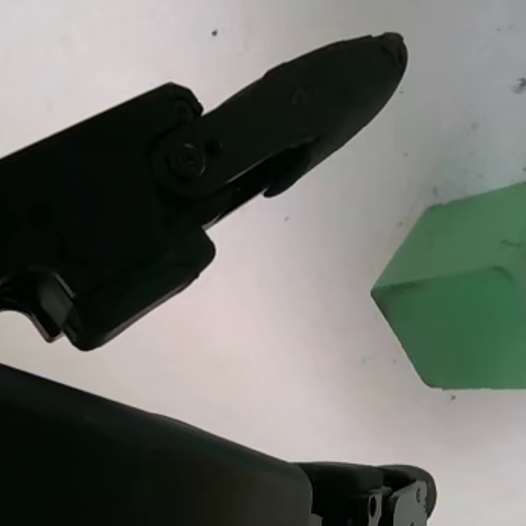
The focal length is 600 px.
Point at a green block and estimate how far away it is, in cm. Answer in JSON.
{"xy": [487, 287], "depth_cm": 17.2}
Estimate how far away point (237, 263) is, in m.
0.315
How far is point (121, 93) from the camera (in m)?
0.278
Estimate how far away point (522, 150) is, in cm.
19.0
